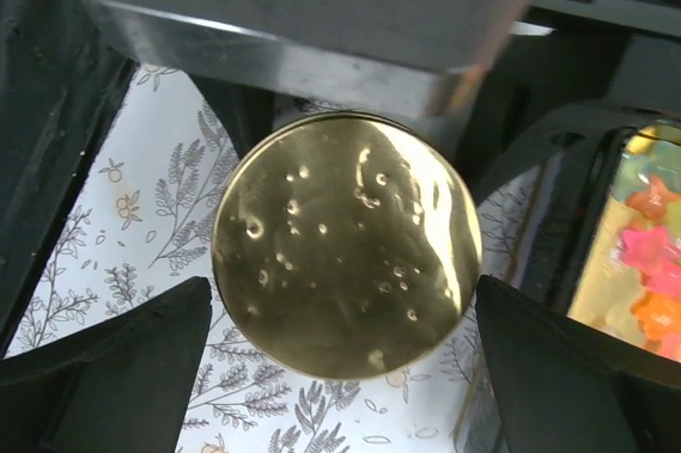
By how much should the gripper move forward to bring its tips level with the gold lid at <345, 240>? 6 mm.
